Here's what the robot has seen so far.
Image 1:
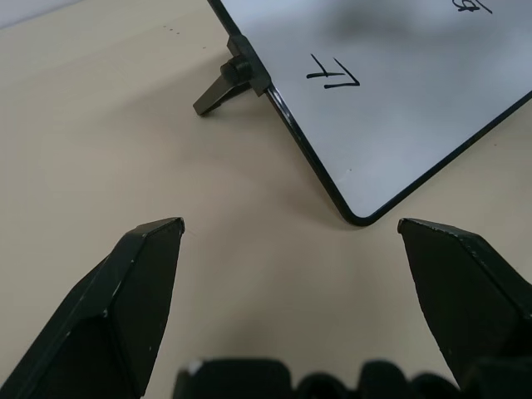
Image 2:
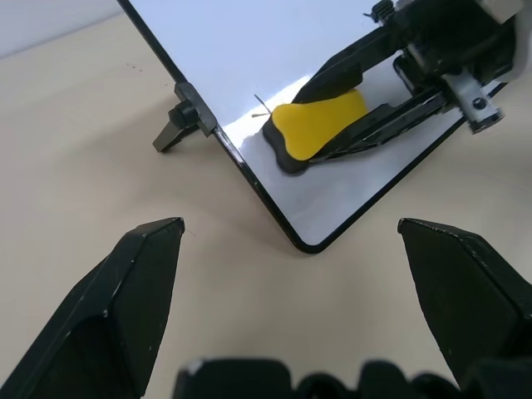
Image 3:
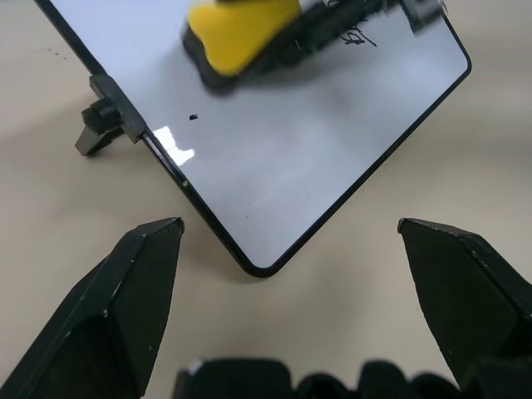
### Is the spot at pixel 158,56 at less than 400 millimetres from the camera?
Yes.

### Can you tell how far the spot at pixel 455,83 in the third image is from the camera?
264 millimetres.

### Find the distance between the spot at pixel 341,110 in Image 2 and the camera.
188 millimetres.

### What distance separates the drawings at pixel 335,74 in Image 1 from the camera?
178 millimetres.

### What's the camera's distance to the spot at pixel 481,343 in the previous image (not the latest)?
68 millimetres.

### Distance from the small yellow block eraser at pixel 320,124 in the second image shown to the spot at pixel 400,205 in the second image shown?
79 millimetres.

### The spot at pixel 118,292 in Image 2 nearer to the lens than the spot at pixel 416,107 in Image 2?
Yes.

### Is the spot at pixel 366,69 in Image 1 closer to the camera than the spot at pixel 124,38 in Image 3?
No.

